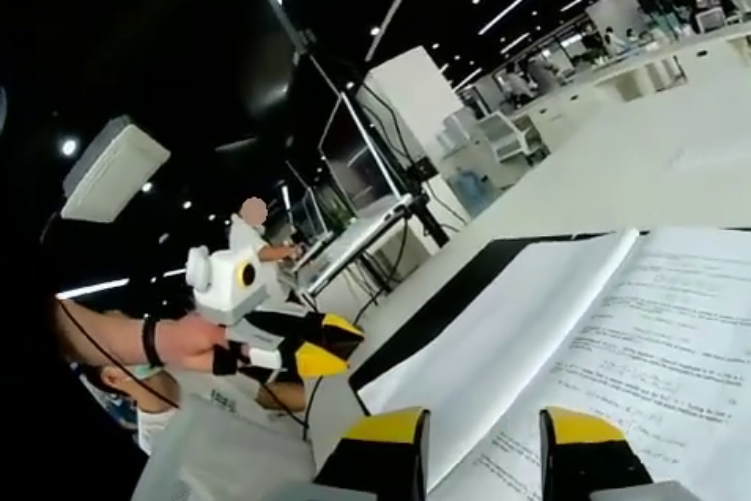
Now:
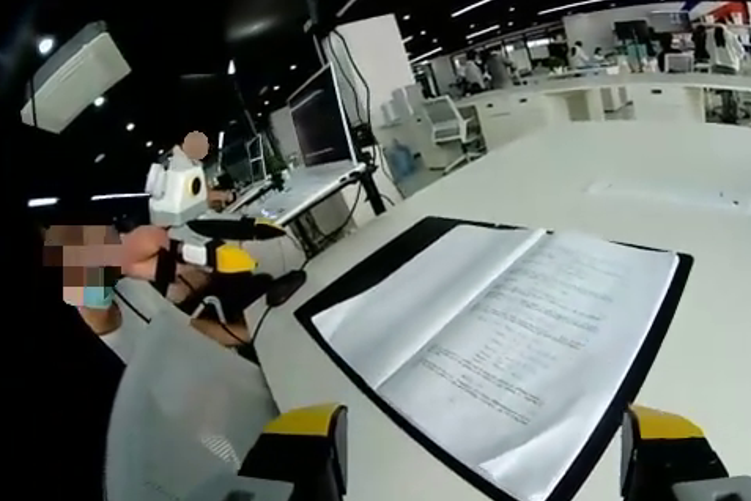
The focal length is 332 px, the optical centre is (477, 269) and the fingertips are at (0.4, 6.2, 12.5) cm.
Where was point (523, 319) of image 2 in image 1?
[633, 377]
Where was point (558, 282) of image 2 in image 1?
[673, 310]
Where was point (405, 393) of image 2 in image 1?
out of view
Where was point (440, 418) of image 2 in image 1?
out of view
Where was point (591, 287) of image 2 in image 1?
[720, 307]
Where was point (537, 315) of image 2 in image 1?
[654, 369]
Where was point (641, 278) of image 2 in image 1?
out of view
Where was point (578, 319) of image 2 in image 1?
[715, 364]
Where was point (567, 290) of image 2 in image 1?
[689, 320]
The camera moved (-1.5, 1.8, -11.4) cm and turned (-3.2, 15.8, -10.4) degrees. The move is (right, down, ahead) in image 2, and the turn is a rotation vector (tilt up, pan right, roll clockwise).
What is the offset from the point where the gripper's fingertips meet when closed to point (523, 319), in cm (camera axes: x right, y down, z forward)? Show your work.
In image 1: (633, 377)
Lens distortion: too large to triangulate
Depth: about 31.5 cm
Right of the camera = (x - centre x) * depth / focal length = (523 - 477) * 31.5 / 332 = 4.4 cm
Down from the camera = (y - centre y) * depth / focal length = (319 - 269) * 31.5 / 332 = 4.7 cm
From the fingertips = (right, down, depth) - fingertips = (4.4, 4.7, 31.5) - (0.4, 6.2, 12.5) = (4.0, -1.5, 19.0) cm
Between the fingers? no
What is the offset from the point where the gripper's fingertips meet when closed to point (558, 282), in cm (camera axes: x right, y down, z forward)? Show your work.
In image 1: (673, 310)
Lens distortion: too large to triangulate
Depth: about 34.6 cm
Right of the camera: about 8.5 cm
Down from the camera: about 1.5 cm
From the fingertips = (right, down, depth) - fingertips = (8.5, 1.5, 34.6) - (0.4, 6.2, 12.5) = (8.1, -4.7, 22.1) cm
Between the fingers? no
